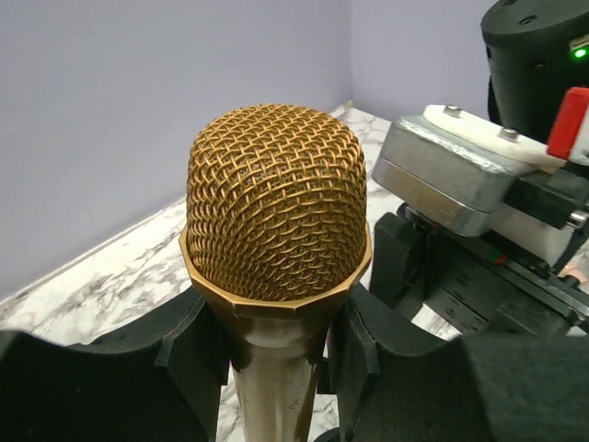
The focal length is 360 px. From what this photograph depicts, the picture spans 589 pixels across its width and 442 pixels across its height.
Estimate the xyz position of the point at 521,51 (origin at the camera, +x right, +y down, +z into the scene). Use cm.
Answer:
(9.1, -7.1, 14.5)

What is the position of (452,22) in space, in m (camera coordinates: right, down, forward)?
(0.287, -0.377, 0.663)

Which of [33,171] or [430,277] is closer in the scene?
[430,277]

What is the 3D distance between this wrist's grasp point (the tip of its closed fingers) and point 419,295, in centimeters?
9.7

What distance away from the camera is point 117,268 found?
1.992 feet

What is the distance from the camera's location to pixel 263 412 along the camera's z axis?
123mm

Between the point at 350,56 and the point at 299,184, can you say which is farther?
the point at 350,56

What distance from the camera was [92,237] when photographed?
25.39 inches

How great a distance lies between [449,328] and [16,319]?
0.643 metres

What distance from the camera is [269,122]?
83mm

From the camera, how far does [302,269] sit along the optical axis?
8.0 centimetres

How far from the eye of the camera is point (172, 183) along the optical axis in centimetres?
70.7

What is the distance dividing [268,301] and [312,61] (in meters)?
0.811

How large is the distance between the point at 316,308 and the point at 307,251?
1.6 centimetres

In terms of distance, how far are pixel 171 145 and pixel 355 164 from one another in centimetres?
64.6

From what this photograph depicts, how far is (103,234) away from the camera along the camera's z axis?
0.658 metres

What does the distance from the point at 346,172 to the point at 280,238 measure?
0.067 ft

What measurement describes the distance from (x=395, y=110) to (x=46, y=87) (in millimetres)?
697

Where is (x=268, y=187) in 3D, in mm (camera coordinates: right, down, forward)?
(-6, -8, 73)

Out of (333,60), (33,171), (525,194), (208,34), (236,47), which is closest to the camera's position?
(525,194)

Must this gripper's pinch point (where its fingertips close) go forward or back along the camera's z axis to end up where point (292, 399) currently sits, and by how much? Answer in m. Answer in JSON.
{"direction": "back", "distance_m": 0.031}

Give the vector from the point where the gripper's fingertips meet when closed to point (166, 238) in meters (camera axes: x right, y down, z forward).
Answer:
(-0.229, 0.005, 0.497)

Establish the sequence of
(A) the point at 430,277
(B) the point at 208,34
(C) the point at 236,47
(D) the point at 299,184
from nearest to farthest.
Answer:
(D) the point at 299,184 → (A) the point at 430,277 → (B) the point at 208,34 → (C) the point at 236,47

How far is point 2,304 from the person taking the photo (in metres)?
0.578

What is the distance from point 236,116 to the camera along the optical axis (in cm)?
8.5

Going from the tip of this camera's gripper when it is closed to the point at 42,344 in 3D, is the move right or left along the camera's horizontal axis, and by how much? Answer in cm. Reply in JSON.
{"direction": "left", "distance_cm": 2.0}

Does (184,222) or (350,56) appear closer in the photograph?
(184,222)
